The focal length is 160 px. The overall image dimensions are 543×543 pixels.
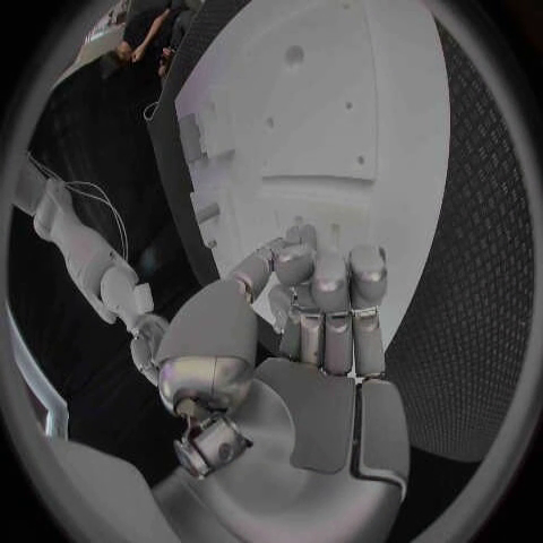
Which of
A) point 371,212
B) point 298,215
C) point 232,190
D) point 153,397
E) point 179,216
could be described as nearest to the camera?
point 371,212

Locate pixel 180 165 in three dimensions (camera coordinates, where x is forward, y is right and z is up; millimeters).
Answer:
(295, -225, 204)

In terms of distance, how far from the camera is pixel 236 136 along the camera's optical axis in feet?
0.490

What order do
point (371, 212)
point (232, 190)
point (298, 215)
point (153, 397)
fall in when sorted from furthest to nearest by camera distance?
point (153, 397), point (232, 190), point (298, 215), point (371, 212)

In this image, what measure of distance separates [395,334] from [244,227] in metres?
0.222

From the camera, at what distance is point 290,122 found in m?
0.102

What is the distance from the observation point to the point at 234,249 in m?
0.247

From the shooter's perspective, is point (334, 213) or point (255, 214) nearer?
point (334, 213)

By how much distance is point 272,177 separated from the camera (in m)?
0.148

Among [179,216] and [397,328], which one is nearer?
[397,328]

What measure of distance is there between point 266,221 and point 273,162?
0.192 ft

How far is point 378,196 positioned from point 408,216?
0.084 ft

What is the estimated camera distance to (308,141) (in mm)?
101

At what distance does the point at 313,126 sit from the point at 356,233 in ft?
0.244

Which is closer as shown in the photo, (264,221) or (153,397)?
(264,221)

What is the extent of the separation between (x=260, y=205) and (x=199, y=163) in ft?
0.524

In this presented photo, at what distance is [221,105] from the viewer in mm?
131

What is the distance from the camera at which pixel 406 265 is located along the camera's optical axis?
0.309ft

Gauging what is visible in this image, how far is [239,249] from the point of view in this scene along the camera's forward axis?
245 mm

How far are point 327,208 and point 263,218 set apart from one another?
0.086 m

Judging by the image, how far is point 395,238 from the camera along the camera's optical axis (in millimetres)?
94

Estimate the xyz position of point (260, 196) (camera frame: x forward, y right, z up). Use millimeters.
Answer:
(167, -15, 69)

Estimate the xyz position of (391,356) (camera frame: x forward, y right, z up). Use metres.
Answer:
(0.140, 0.142, -0.083)
